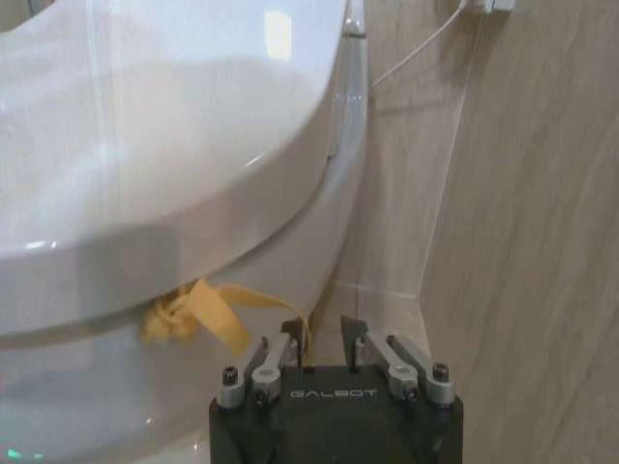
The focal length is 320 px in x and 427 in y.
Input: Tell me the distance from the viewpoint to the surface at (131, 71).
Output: 0.301 meters.
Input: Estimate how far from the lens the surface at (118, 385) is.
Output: 0.188 meters.
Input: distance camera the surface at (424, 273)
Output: 0.873 meters.
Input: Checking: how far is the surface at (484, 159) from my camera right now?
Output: 0.607 meters.
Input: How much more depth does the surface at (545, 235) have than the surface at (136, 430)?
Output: 0.201 meters.
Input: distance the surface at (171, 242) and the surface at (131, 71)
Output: 0.196 meters.
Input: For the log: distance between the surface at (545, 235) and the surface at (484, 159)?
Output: 0.233 meters.
